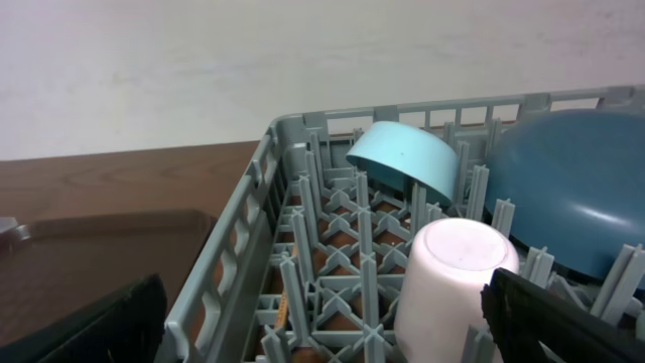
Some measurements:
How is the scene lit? Fairly evenly, with soft light
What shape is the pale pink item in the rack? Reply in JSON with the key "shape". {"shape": "rounded cylinder"}
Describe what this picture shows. A grey plastic dish rack holding a pink cup-like item and two blue dishes stands on a brown wooden surface in front of a pale wall, with dark gripper fingers at the lower edges.
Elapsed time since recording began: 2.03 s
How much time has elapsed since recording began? 2.03 s
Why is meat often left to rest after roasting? Resting helps the meat keep more of its juices when it is cut.
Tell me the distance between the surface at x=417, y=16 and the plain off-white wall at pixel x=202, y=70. 377mm
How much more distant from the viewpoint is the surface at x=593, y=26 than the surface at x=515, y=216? 241mm
